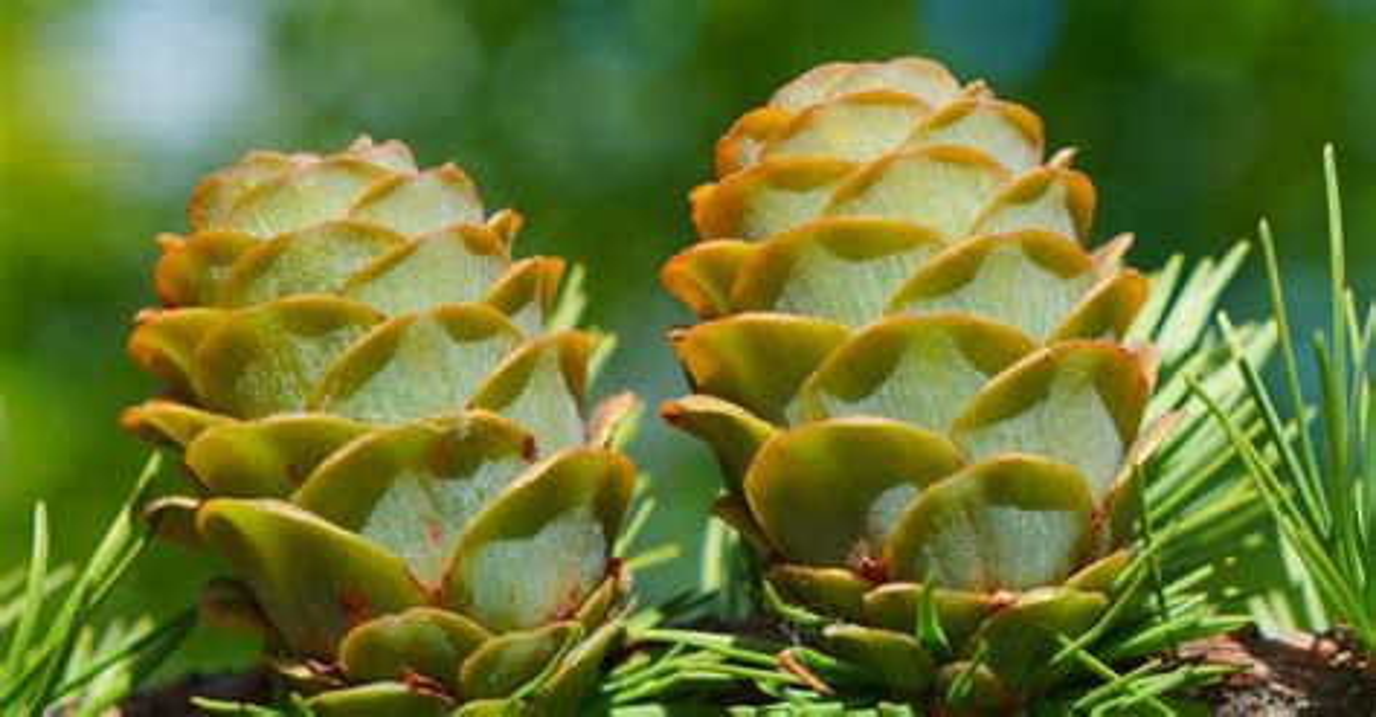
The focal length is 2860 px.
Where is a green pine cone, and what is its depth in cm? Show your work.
Location: (918, 373)
Edges: (837, 65), (1005, 703)
Apparent size = √((1005 − 837)² + (703 − 65)²) = 660 px
Real size ≈ 3.1 cm
Distance from the camera = focal length × real size ÷ apparent size = 2860 × 3.1 ÷ 660 = 13.4 cm
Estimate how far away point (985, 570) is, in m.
0.133
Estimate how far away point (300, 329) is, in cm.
13.7
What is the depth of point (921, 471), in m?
0.133
